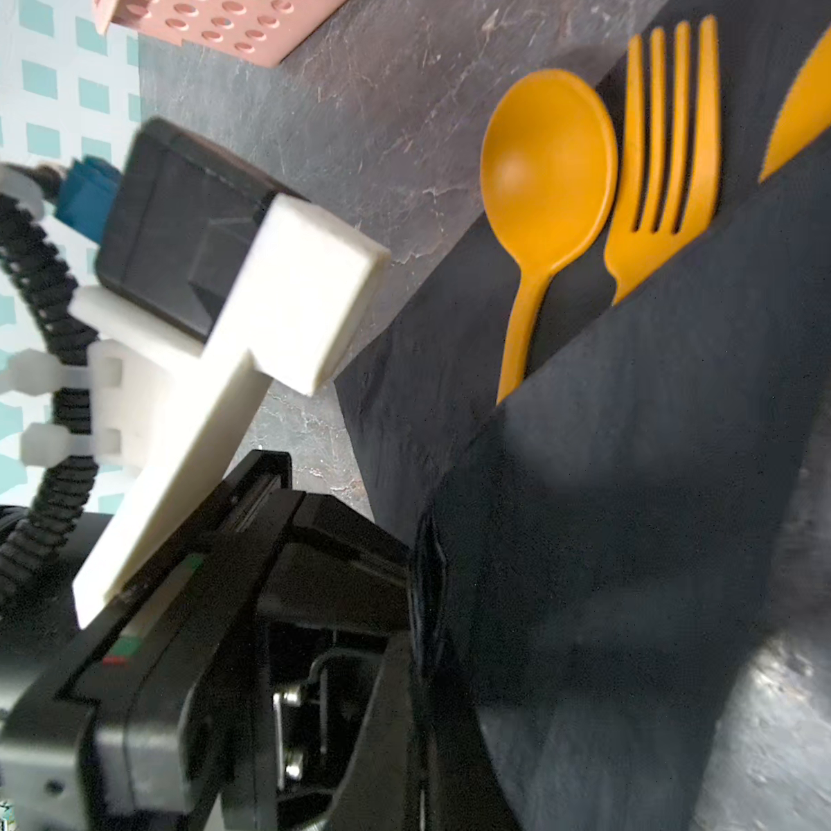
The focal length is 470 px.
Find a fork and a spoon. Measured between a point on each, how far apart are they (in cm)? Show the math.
Fork: at (645, 240), depth ≈ 11.1 cm
Spoon: at (548, 145), depth ≈ 12.1 cm
Offset across the image ≈ 3.3 cm
Depth offset = 12.1 − 11.1 = 1.0 cm
Straight-line distance = √(offset across the image² + depth offset²) = √(3.3² + 1.0²) = 3.4 cm
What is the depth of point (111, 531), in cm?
9.0
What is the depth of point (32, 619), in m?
0.106
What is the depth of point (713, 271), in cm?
9.9
